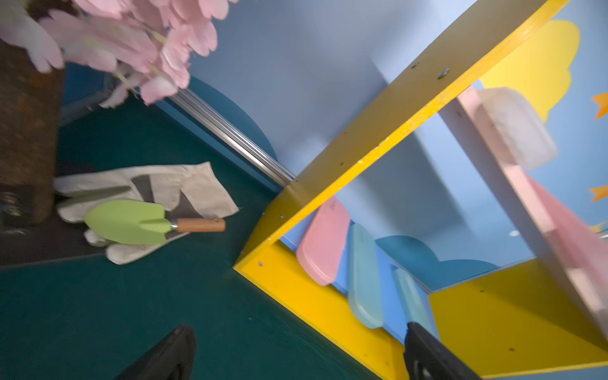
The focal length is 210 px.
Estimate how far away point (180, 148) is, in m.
0.457
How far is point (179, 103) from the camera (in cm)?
45.8
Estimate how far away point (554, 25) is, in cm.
34.7
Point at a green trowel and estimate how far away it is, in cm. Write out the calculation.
Pixel: (129, 222)
Endpoints: (152, 243), (157, 203)
Size in pixels = √((157 − 152)² + (243 − 203)²) = 40 px
Actual size ≈ 6.4 cm
Distance = focal length × actual size / size in pixels = 210 × 6.4 / 40 = 33.6 cm
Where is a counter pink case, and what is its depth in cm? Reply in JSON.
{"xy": [324, 242], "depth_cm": 35.4}
